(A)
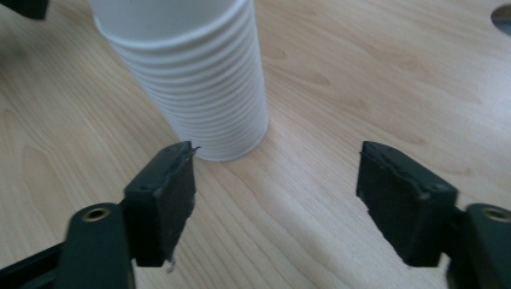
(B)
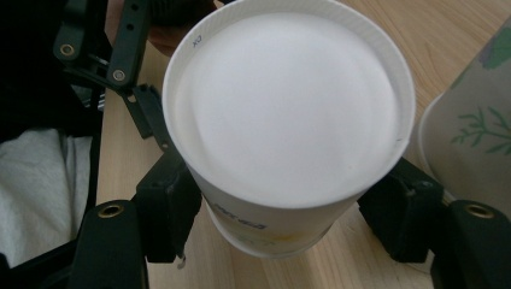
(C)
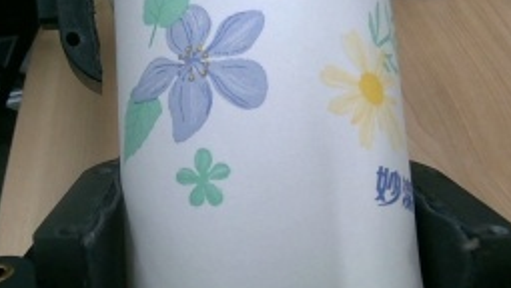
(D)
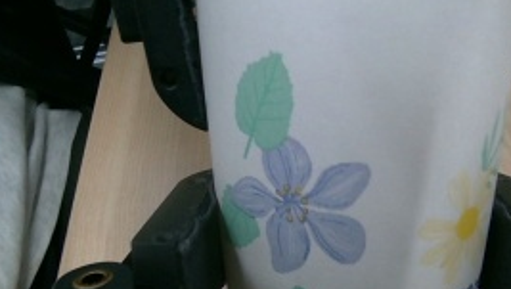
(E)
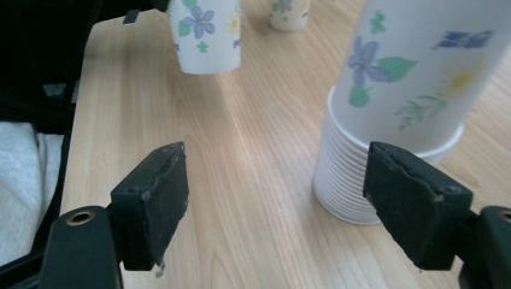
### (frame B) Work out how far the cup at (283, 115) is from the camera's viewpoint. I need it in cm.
6.9 cm

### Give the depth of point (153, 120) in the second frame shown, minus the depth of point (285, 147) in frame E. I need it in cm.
-13.7 cm

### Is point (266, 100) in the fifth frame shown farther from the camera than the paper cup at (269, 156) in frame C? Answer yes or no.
yes

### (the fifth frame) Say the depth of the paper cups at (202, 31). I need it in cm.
19.8 cm

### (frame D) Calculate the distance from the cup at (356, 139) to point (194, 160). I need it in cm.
16.8 cm

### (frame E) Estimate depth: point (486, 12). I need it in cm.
8.4 cm

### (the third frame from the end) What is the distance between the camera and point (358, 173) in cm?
7.5 cm

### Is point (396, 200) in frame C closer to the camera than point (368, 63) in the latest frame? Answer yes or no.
yes

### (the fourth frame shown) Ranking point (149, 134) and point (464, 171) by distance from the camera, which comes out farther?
point (149, 134)

